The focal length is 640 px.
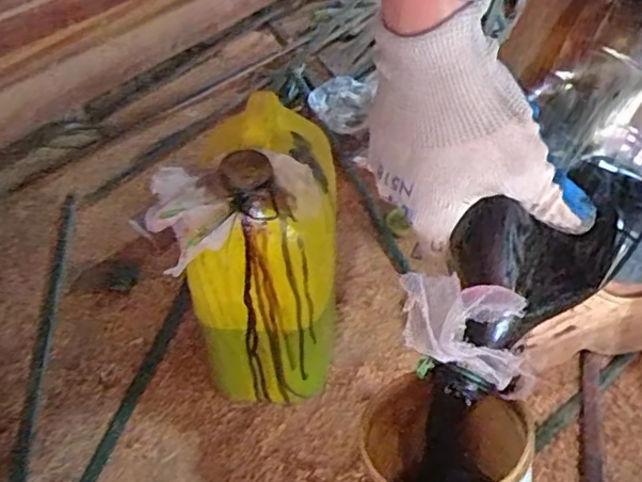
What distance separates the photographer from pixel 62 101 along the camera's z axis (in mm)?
973

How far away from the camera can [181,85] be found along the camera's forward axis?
1143mm

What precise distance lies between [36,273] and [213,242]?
1.476 feet

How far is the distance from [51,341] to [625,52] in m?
0.650

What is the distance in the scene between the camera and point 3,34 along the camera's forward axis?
2.642 feet

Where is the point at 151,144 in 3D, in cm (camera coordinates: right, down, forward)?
(-27.1, -15.5, 102.1)

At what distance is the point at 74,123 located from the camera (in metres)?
1.021

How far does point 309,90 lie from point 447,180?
0.795 metres

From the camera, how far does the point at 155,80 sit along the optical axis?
1.099 metres

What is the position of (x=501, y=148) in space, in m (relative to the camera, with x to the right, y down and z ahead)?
(0.082, -0.042, 0.289)

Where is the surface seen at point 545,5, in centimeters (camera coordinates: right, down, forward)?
(11.4, -12.0, 32.4)

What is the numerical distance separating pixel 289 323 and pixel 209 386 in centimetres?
17.7

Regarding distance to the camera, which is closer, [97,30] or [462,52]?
[462,52]

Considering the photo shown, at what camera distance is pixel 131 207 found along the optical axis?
0.920 m

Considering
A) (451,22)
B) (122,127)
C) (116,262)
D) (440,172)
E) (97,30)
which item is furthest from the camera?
(122,127)

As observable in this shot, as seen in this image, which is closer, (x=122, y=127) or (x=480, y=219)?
(x=480, y=219)

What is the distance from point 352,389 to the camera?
2.218 ft

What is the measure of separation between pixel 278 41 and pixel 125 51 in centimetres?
31.7

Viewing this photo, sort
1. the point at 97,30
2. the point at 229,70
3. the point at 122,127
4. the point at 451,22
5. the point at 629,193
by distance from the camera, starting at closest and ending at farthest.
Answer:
the point at 451,22 < the point at 629,193 < the point at 97,30 < the point at 122,127 < the point at 229,70

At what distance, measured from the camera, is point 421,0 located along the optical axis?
27.0 centimetres

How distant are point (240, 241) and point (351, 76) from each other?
2.163 feet

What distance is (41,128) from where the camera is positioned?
0.971 metres

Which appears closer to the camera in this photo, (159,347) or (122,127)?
(159,347)
